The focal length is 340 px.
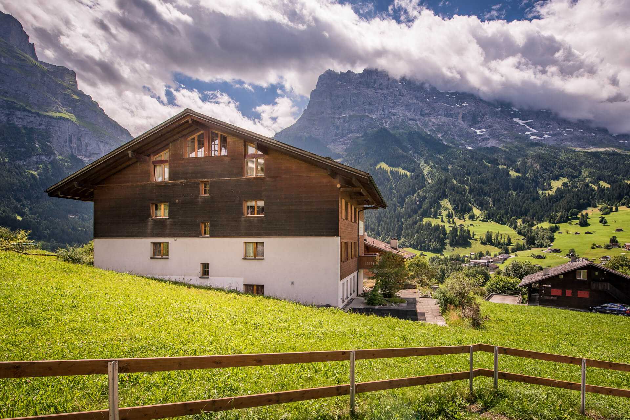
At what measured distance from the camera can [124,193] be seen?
25.3m

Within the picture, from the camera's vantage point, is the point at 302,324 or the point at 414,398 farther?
the point at 302,324

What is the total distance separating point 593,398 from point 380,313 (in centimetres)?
1570

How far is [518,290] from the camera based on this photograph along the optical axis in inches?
2867

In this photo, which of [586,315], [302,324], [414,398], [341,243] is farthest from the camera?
[586,315]

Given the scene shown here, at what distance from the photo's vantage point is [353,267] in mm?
28969

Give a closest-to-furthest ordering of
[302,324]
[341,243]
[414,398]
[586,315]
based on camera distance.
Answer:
[414,398], [302,324], [341,243], [586,315]

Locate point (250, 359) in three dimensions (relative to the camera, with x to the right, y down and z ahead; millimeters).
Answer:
(-935, 2160, 4898)

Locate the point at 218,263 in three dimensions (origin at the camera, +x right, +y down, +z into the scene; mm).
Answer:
(-6679, 3697, 23453)

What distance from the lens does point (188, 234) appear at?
24.1m

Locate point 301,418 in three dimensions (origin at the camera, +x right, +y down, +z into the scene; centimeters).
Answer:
(-22, 338, 550)

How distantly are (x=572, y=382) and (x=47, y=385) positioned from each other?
9.71 m

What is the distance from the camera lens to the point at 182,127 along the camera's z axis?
79.4 ft

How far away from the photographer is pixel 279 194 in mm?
22609

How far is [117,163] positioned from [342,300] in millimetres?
19200

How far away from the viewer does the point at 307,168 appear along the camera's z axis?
22312mm

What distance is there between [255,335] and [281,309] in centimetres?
576

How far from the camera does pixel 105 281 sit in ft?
54.4

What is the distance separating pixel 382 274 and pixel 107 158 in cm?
2260

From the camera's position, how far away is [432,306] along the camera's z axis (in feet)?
88.2

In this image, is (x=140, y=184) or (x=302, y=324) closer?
(x=302, y=324)

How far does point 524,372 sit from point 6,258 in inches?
922

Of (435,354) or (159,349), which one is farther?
(159,349)
